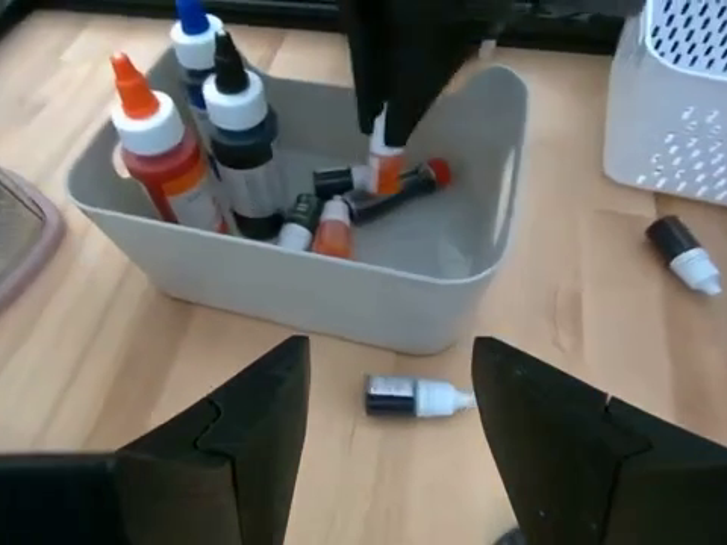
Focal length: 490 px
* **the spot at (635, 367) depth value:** 9.6 in
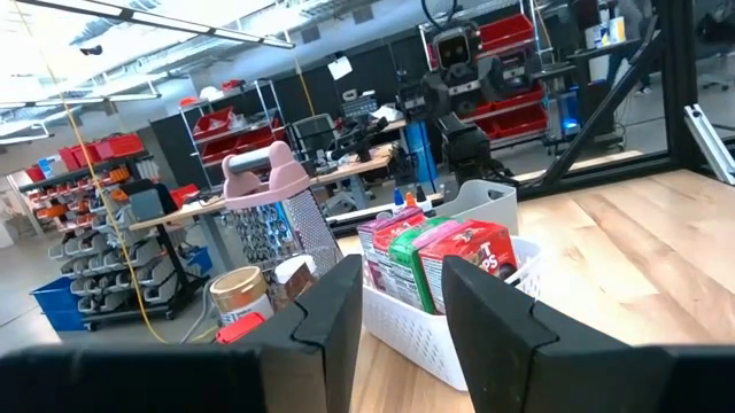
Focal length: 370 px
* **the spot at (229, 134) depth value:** 191.1 in
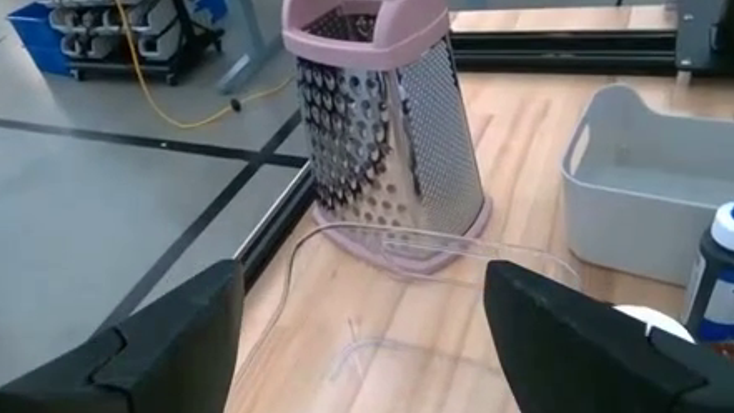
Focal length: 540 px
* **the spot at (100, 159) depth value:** 94.4 in
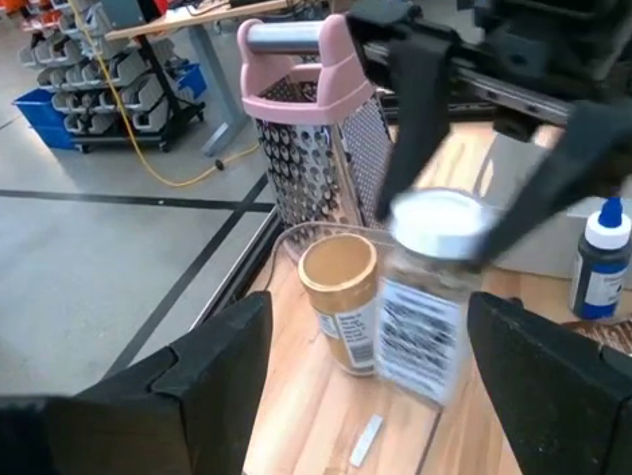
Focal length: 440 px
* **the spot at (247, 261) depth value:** 19.6 in
